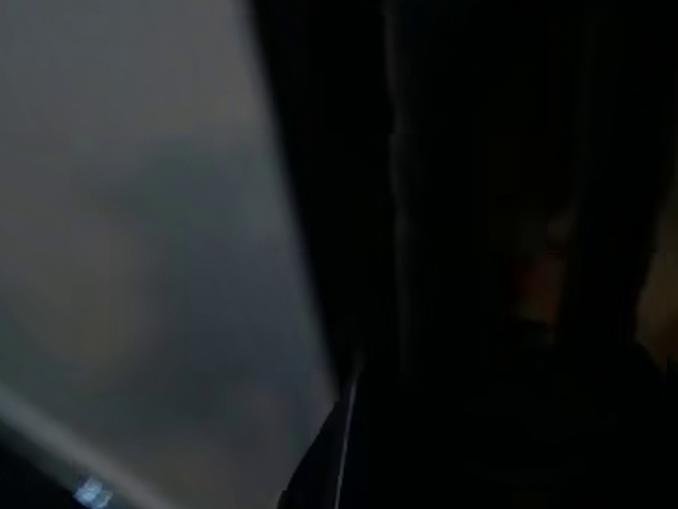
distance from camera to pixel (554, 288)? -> The image puts pixel (554, 288) at a depth of 2.9 inches.
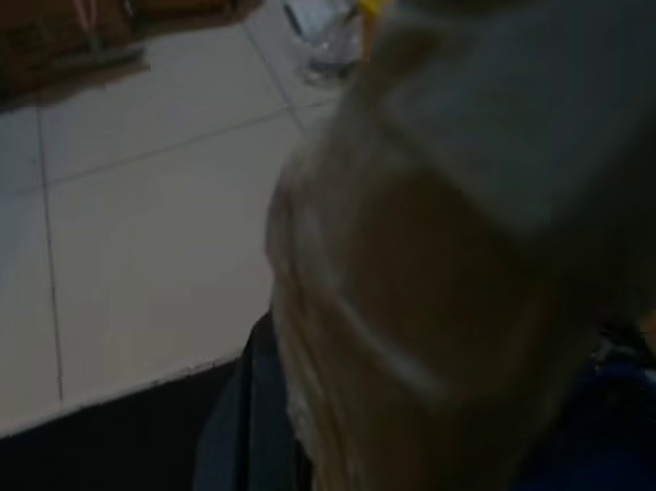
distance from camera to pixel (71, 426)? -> The image puts pixel (71, 426) at a depth of 29.7 inches.
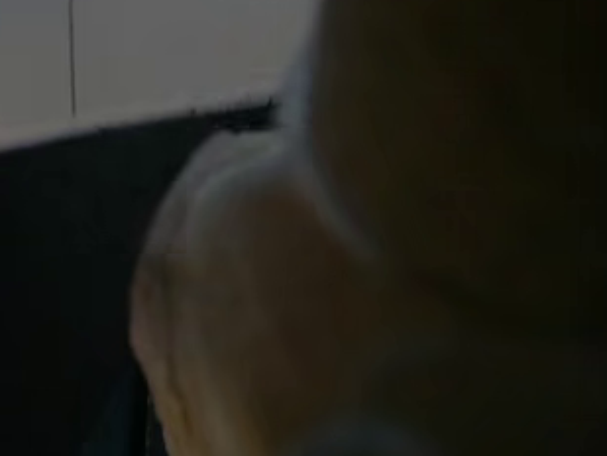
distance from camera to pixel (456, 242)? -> The image puts pixel (456, 242) at a depth of 3.3 inches.
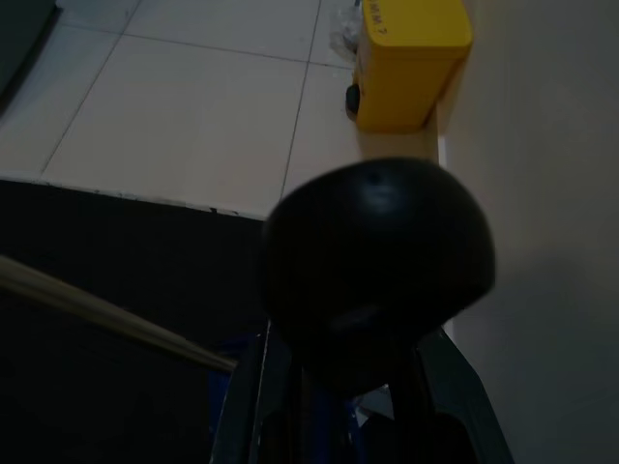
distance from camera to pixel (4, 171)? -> The image puts pixel (4, 171) at a depth of 33.3 inches.
